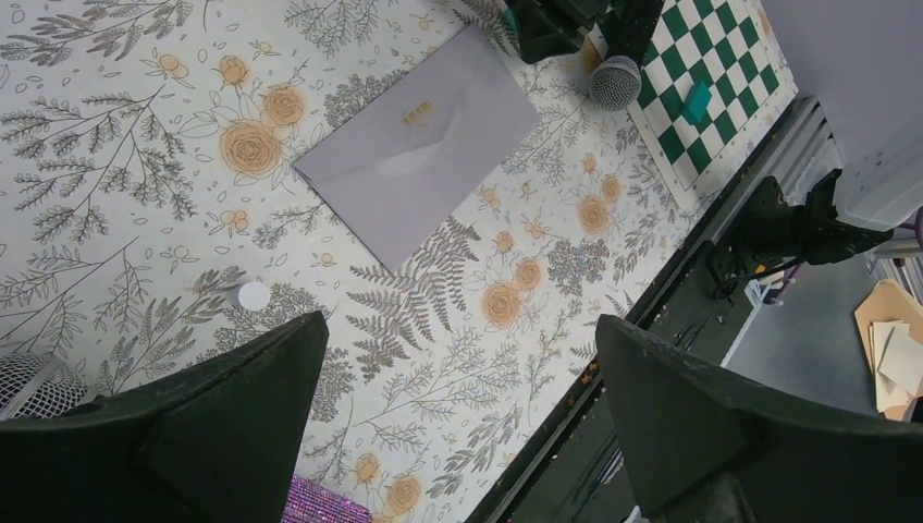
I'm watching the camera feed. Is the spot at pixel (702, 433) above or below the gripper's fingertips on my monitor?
below
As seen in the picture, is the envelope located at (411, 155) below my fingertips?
no
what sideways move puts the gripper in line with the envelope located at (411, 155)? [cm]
left: 4.1
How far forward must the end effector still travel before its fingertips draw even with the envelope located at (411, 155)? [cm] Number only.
23.5
